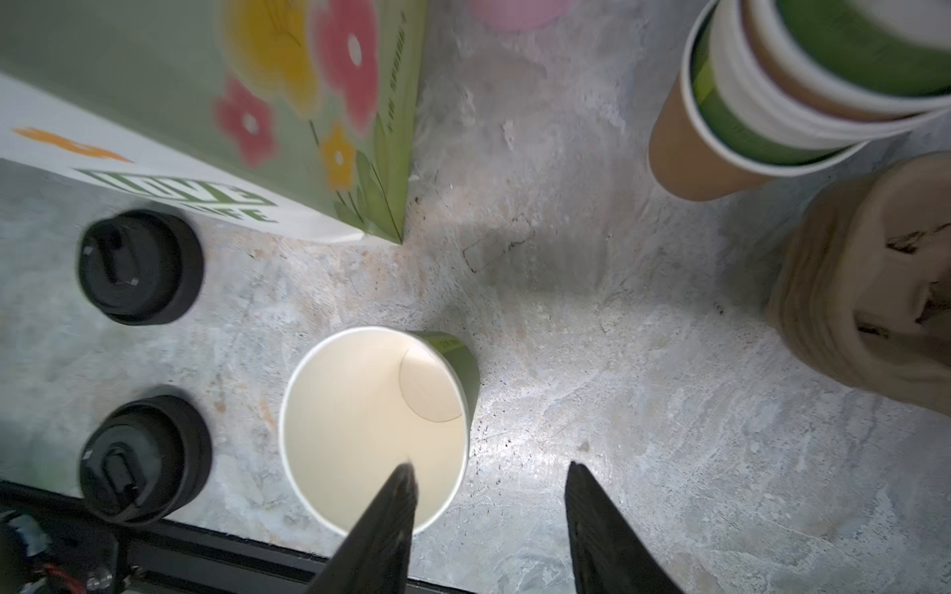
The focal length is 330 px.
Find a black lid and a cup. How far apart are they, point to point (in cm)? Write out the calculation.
Black lid: at (140, 250), depth ≈ 25.9 cm
Cup: at (417, 374), depth ≈ 25.3 cm
Difference across the image ≈ 23.4 cm
Depth difference = 25.9 - 25.3 = 0.6 cm
Straight-line distance = √(difference across the image² + depth difference²) = √(23.4² + 0.6²) = 23.4 cm
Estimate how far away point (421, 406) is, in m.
0.254
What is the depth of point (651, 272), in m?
0.236
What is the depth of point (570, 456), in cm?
24.1
